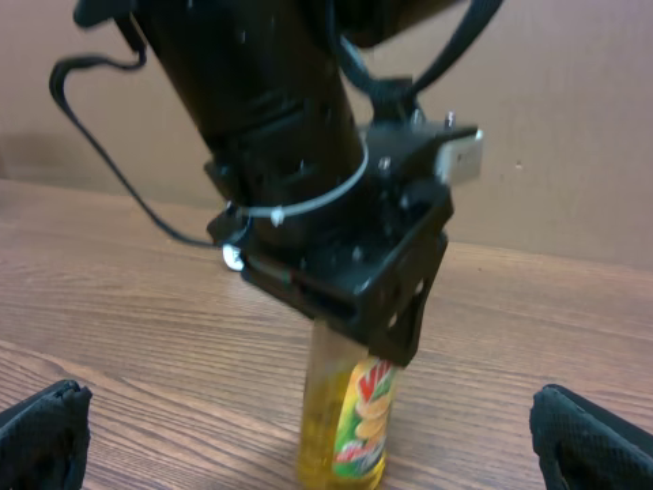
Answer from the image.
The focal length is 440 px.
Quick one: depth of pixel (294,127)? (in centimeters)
14.4 cm.
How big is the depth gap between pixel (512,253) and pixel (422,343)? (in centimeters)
17.6 cm farther.
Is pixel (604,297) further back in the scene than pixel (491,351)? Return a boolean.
true
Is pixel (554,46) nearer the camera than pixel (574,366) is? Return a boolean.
false
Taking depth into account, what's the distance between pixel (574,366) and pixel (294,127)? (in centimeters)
The distance is about 36.4 cm.
